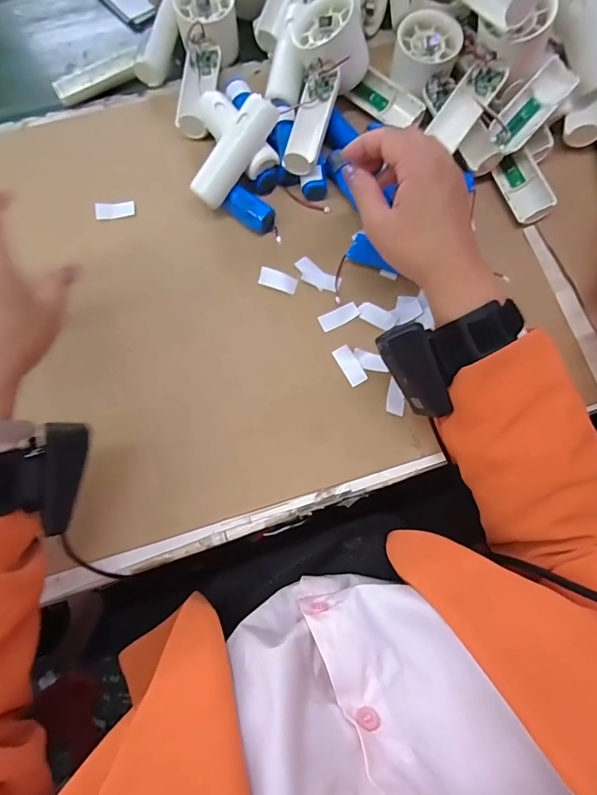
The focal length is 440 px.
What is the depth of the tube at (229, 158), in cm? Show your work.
Edge pixels: (270, 101), (200, 200)
Physical span ≈ 10.4 cm
Apparent span = sqrt((270 - 200)^2 + (200 - 101)^2) = 121 px
Depth = focal length * physical span / apparent span = 440 * 10.4 / 121 = 37.8 cm
